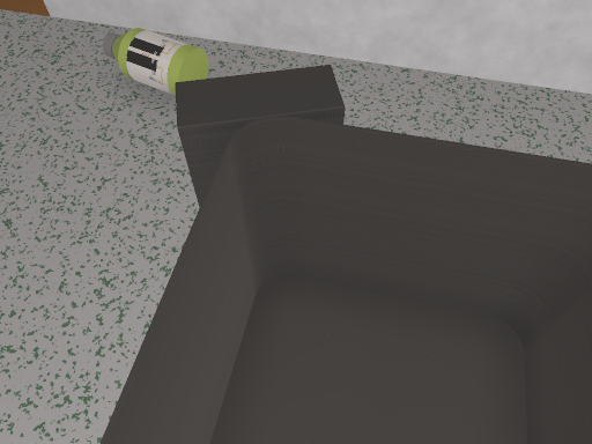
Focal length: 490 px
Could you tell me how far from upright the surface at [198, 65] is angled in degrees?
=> 0
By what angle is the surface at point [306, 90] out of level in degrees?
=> 0
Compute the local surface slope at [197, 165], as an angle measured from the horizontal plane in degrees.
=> 90
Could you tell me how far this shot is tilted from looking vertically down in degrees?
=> 35
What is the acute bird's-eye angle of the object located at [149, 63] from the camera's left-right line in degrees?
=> 28
